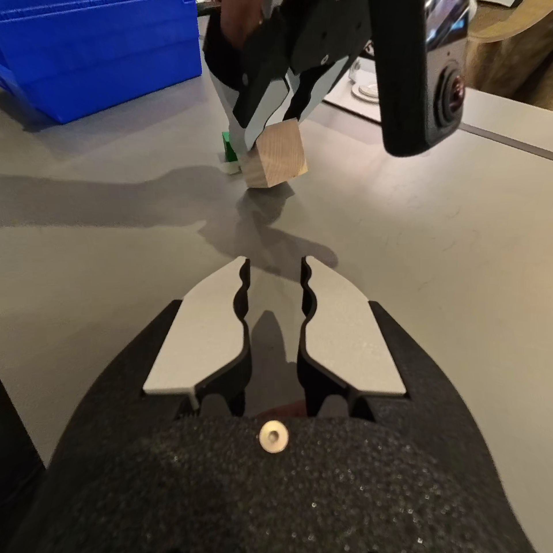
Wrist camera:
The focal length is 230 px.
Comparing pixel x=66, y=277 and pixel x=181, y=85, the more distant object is pixel x=181, y=85.
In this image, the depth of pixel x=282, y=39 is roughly 12 cm.
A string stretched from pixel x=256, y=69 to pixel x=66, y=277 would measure 22 cm.
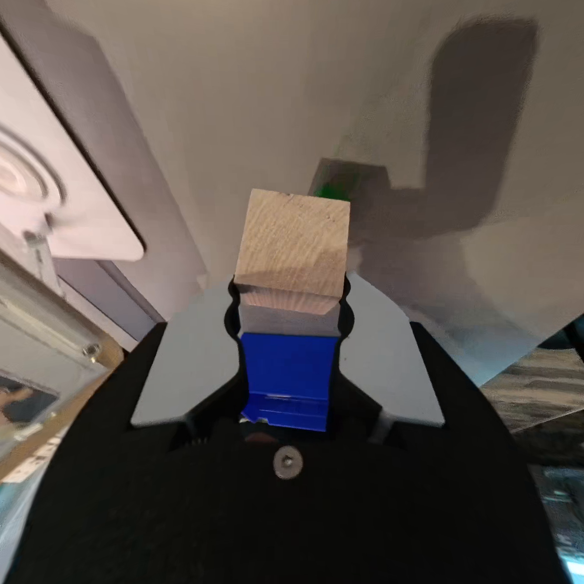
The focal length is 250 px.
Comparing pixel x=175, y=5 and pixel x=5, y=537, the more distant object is pixel x=5, y=537.
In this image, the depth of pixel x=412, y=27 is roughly 13 cm.
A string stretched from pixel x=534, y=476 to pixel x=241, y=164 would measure 489 cm.
